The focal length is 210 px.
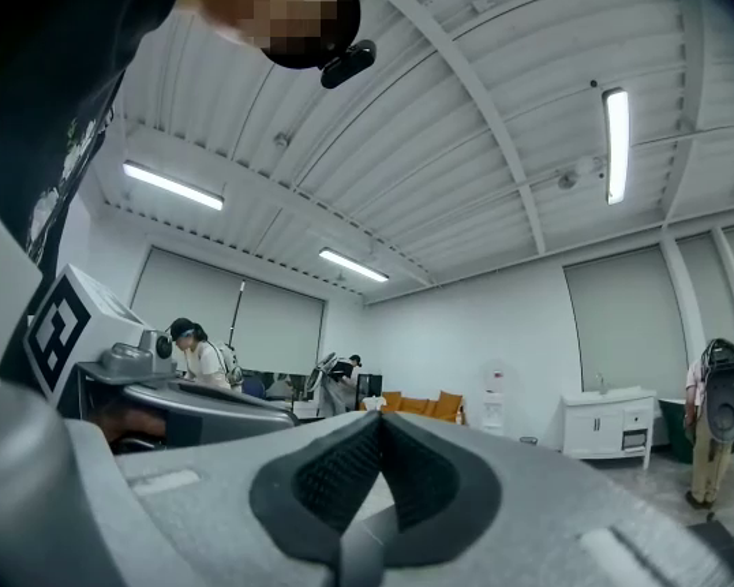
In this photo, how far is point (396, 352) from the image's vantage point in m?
4.600

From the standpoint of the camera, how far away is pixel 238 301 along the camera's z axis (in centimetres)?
388.9

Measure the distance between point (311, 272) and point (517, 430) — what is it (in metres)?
4.936

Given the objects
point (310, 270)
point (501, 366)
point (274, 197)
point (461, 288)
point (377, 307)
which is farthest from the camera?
point (377, 307)

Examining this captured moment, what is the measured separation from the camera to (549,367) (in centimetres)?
230.0

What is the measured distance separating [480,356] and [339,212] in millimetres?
3244

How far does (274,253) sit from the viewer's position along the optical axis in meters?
3.885

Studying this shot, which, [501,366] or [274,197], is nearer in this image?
[274,197]

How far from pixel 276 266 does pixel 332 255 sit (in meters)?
1.980

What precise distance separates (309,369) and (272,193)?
12.507ft

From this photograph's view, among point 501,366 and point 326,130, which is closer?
point 326,130

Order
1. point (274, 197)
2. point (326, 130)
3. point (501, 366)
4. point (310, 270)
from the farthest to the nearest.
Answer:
point (310, 270)
point (501, 366)
point (274, 197)
point (326, 130)

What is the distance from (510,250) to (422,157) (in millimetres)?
2331

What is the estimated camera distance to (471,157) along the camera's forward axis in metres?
1.771

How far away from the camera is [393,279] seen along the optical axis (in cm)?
471.1

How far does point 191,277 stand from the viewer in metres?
3.374

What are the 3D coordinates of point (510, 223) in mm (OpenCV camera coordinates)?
(2035, -1038, 2522)

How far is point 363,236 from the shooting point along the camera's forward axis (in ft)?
10.079

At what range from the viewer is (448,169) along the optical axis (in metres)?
1.967

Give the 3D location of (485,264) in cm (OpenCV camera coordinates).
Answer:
(211.2, -55.5, 339.2)

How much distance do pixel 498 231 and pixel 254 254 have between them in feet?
14.465

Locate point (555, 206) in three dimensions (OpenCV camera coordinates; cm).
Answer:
(245.2, -119.4, 203.1)
